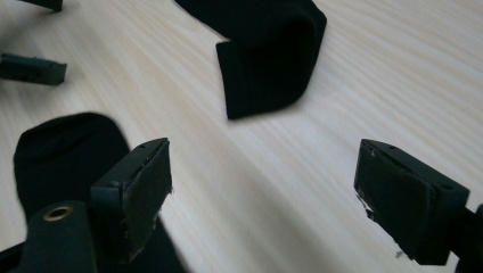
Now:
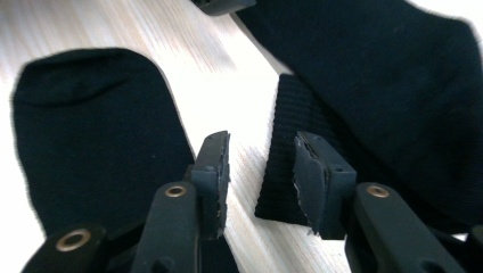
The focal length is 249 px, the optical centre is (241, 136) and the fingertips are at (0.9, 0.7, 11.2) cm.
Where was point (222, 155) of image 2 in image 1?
[142, 167]
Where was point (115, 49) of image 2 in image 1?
[82, 114]
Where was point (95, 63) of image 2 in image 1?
[70, 124]
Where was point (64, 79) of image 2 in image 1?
[49, 138]
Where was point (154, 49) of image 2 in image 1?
[112, 109]
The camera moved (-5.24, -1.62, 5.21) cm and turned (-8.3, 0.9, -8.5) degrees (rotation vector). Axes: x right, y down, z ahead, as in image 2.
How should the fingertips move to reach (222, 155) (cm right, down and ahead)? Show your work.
Same point in image 1: (142, 167)
Lens distortion: small
Corrected for the turn = (142, 167) rotated by (8.3, -0.9, 8.5) degrees = (137, 116)
Parallax in x = 137 - 222 = -85 px
Pixels from centre = 137 - 241 = -104 px
Depth = (focal length * move right - pixels from centre * move ahead) / parallax = (249 * (-5.24) - (-104) * 5.21) / (-85) = (-1304.76 - (-541.84)) / (-85) = -762.92 / (-85) = 9.0 cm
Right of the camera = (x - centre x) * depth / focal length = (222 - 241) * 9.0 / 249 = -0.7 cm
Down from the camera = (y - centre y) * depth / focal length = (155 - 136) * 9.0 / 249 = 0.7 cm
From the fingertips = (right, down, depth) - fingertips = (-0.7, 0.7, 9.0) - (0.9, 0.7, 11.2) = (-1.6, 0.0, -2.2) cm
If I closed now, would that point be between the fingertips? yes
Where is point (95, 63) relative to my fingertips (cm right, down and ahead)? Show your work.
Same point in image 1: (70, 124)
Lens distortion: small
Corrected for the turn = (70, 124) rotated by (8.3, -0.9, 8.5) degrees = (66, 60)
Parallax in x = 66 - 95 = -29 px
Pixels from centre = 66 - 241 = -175 px
Depth = (focal length * move right - pixels from centre * move ahead) / parallax = (249 * (-5.24) - (-175) * 5.21) / (-29) = (-1304.76 - (-911.75)) / (-29) = -393.01 / (-29) = 13.6 cm
Right of the camera = (x - centre x) * depth / focal length = (95 - 241) * 13.6 / 249 = -8.0 cm
Down from the camera = (y - centre y) * depth / focal length = (63 - 136) * 13.6 / 249 = -4.0 cm
From the fingertips = (right, down, depth) - fingertips = (-8.0, -4.0, 13.6) - (0.9, 0.7, 11.2) = (-8.9, -4.7, 2.4) cm
If I closed now, would that point be between the fingertips? no
